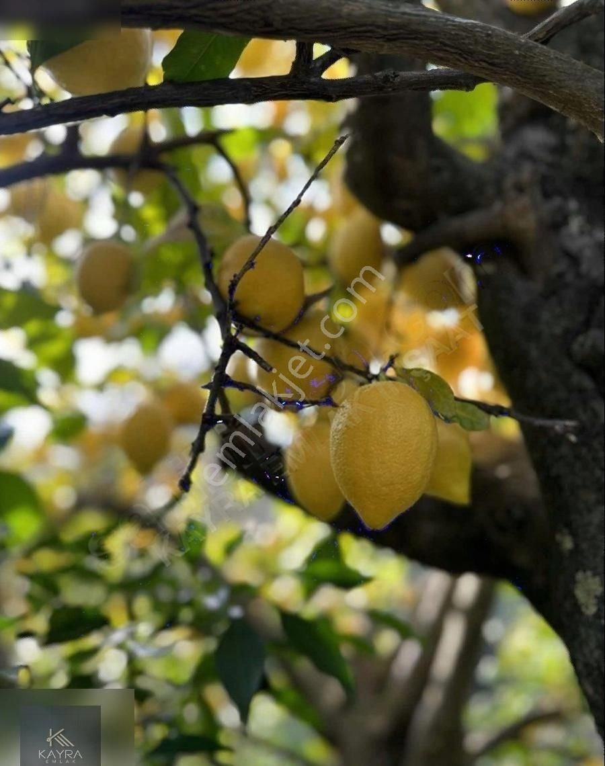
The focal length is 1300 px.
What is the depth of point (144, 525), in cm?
122.3
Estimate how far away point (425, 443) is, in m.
0.836
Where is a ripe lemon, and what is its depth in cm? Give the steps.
Position in the image: (383, 449)
Edge pixels: (377, 528), (388, 381)
Apparent size = √((388 - 377)² + (528 - 381)²) = 147 px
Actual size ≈ 9.5 cm
Distance = focal length · actual size / apparent size = 1300 · 9.5 / 147 = 84.0 cm
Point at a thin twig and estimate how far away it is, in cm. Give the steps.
Position in the image: (283, 218)
Edge pixels: (229, 302), (346, 134)
Apparent size = √((346 - 229)² + (302 - 134)²) = 205 px
Actual size ≈ 12.8 cm
Distance = focal length · actual size / apparent size = 1300 · 12.8 / 205 = 81.2 cm
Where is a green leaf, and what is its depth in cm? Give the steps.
Position in the image: (240, 664)
Edge pixels: (238, 619), (244, 721)
Apparent size = √((244 - 238)² + (721 - 619)²) = 102 px
Actual size ≈ 8.3 cm
Distance = focal length · actual size / apparent size = 1300 · 8.3 / 102 = 105.8 cm
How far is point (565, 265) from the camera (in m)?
1.106
